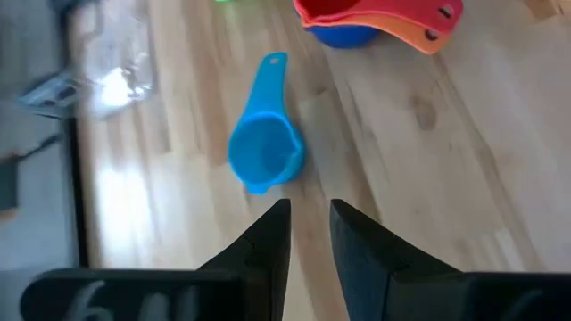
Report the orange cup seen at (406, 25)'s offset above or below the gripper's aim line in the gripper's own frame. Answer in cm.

up by 7.9 cm

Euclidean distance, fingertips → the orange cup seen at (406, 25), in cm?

17.9 cm

